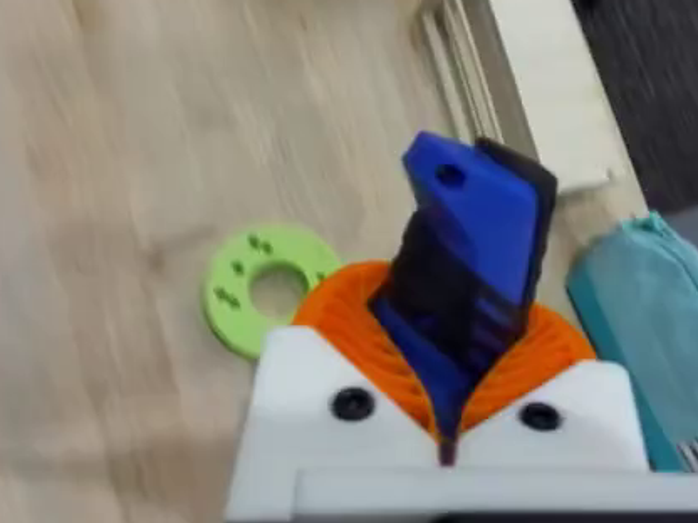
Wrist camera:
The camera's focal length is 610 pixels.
The screwdriver seen at (470, 243) sits 0.144 m from the camera.
Taking the surface at (433, 255) as the reference, the surface at (151, 185) is farther away by 0.257 m.
The distance from the camera to the surface at (359, 233) is 0.438 m.
The surface at (354, 428) is at a depth of 0.113 m.
The range from the camera to the surface at (665, 91) is 1.777 m.
The surface at (57, 448) sits 0.362 m from the camera.
The surface at (593, 253) has a depth from the camera of 0.459 m.
